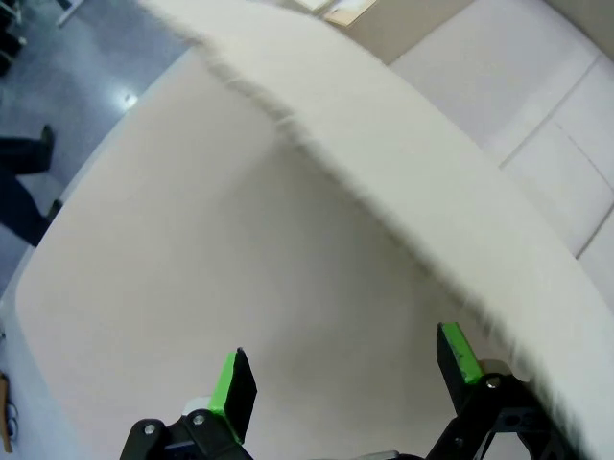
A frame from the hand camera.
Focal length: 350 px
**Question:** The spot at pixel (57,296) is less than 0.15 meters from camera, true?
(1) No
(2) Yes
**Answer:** (1)

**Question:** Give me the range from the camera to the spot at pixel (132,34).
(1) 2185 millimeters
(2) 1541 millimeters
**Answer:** (2)

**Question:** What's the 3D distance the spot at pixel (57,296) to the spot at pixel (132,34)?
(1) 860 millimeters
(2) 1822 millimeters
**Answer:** (2)

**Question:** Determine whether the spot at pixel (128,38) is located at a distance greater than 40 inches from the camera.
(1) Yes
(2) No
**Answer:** (1)

